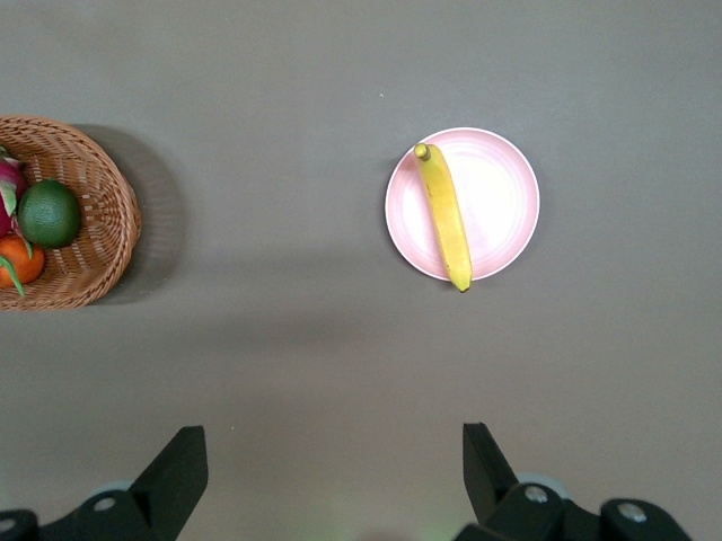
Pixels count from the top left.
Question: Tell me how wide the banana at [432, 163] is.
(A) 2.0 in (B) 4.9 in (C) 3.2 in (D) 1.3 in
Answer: D

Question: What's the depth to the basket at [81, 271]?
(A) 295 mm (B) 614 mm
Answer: B

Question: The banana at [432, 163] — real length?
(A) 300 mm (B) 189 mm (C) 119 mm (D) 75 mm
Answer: B

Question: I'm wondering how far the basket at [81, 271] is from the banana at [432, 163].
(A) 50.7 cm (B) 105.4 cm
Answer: A

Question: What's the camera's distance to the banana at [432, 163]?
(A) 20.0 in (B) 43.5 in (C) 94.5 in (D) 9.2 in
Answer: A

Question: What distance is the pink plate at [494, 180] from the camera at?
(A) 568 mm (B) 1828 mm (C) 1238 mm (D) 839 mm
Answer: A

